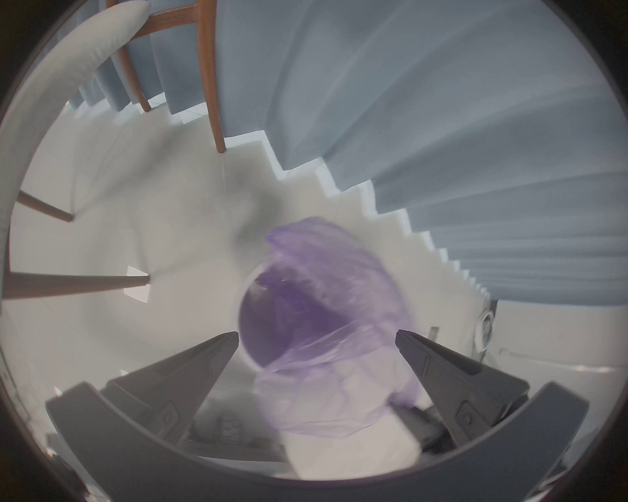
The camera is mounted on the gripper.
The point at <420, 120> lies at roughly 20.4 centimeters from the camera.
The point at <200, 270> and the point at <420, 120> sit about 56.9 centimeters from each other.
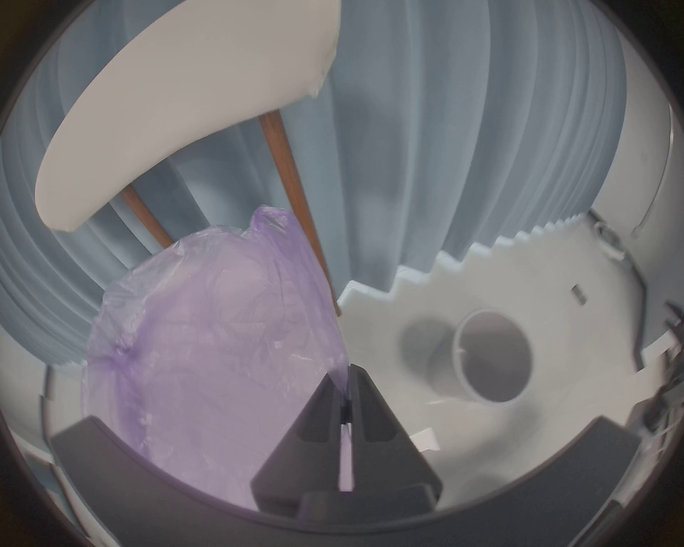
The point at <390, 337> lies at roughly 59.5 centimeters from the camera.
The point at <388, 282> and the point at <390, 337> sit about 18.7 centimeters from each other.
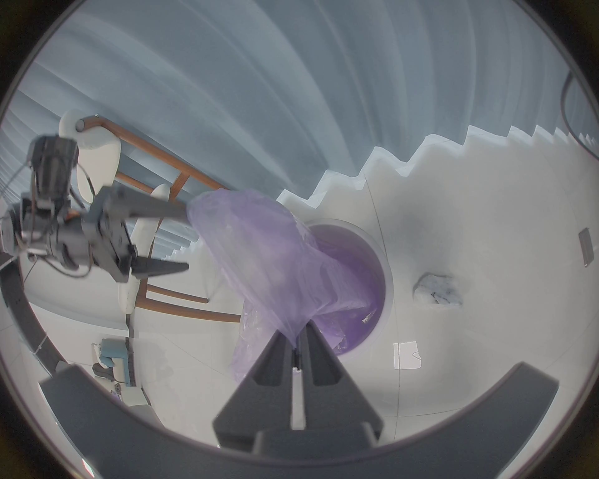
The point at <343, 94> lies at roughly 28.9 centimeters from the camera.
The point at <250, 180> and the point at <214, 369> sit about 83.8 centimeters from each other.
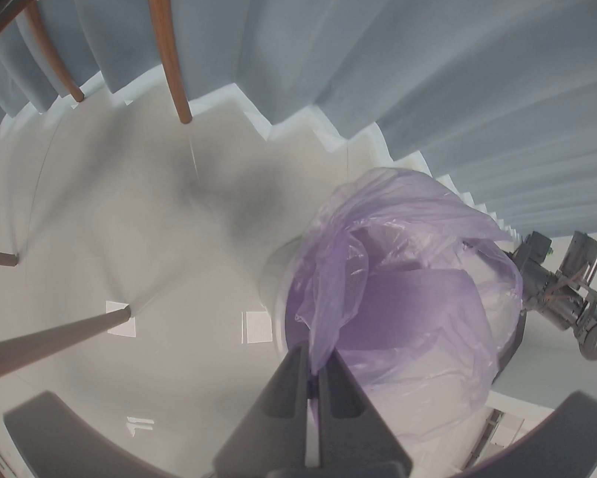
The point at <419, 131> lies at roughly 38.4 centimeters from the camera.
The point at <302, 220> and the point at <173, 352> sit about 38.4 centimeters from each other.
